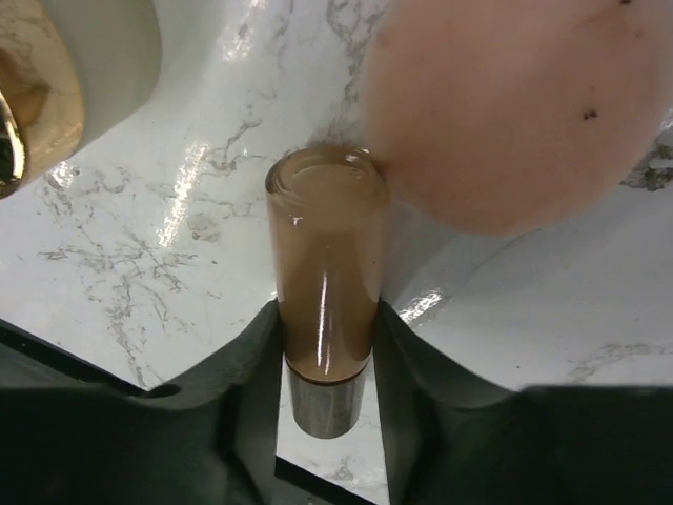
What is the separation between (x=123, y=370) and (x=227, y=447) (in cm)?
21.8

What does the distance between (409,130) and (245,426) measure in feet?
0.222

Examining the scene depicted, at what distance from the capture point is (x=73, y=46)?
0.080 metres

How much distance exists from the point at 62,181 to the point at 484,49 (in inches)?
5.76

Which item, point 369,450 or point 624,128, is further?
point 369,450

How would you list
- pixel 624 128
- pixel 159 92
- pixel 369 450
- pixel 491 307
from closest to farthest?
1. pixel 624 128
2. pixel 159 92
3. pixel 491 307
4. pixel 369 450

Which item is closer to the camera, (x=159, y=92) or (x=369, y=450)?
(x=159, y=92)

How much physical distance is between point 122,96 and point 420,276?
99 millimetres

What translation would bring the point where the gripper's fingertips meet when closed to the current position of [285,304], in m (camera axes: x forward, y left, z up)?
(-0.028, 0.012, 0.006)

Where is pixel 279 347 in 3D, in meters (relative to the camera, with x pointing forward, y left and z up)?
(0.122, 0.016, -0.028)

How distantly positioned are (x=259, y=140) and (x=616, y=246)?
0.337 feet

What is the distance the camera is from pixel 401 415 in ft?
0.283

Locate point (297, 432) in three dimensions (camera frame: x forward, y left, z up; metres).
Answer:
(0.246, 0.023, -0.108)

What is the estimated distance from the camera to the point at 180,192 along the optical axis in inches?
5.41

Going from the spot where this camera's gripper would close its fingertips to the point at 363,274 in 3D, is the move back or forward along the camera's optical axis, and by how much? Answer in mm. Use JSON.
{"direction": "back", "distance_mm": 41}

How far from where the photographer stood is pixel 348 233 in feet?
0.317

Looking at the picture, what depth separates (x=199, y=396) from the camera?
0.228 ft

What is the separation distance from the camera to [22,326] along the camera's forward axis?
242 millimetres

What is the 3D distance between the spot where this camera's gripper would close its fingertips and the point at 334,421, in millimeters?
41

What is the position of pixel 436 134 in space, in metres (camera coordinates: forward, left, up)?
(0.085, -0.021, 0.025)

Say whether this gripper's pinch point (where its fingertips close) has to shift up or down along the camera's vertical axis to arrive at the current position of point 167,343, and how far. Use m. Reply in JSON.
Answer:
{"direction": "down", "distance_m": 0.025}

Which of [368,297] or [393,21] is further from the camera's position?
[368,297]

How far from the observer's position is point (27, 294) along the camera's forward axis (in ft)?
0.698

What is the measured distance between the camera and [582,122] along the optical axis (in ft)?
0.255

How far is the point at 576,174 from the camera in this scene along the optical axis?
0.084 m

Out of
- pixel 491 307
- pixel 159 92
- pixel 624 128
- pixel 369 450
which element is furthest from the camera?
pixel 369 450

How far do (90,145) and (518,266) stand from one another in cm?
14.1
